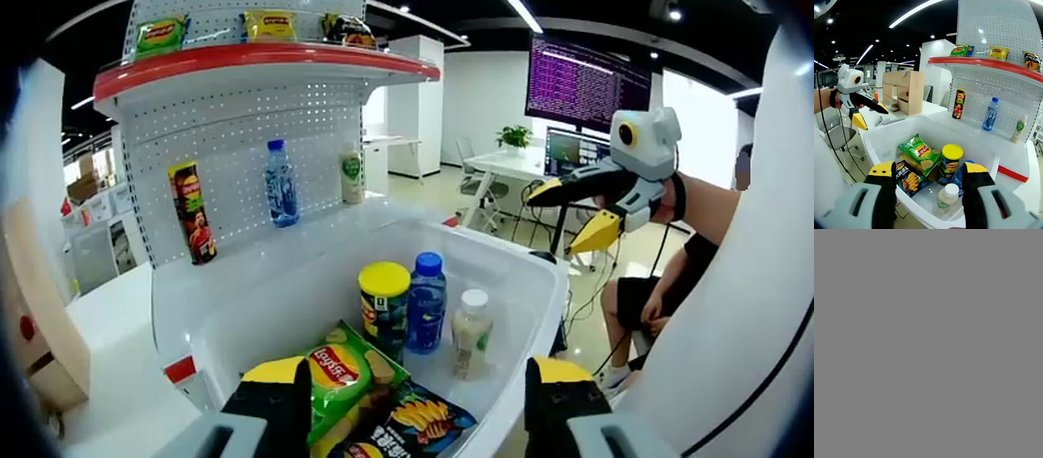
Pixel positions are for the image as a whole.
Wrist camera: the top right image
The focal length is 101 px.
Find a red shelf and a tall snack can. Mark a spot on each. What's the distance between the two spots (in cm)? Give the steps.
Red shelf: pixel (998, 64), depth ≈ 28.5 cm
Tall snack can: pixel (959, 103), depth ≈ 64.6 cm
Difference in the image plane ≈ 13.5 cm
Depth difference = 64.6 - 28.5 = 36.1 cm
Total distance = √(difference in the image plane² + depth difference²) = √(13.5² + 36.1²) = 38.5 cm
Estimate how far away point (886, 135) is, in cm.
38.7
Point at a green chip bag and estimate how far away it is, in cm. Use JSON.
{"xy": [919, 150], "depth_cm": 39.9}
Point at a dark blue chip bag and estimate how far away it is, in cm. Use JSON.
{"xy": [907, 179], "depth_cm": 32.8}
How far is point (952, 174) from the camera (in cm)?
33.1
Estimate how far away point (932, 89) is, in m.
3.170
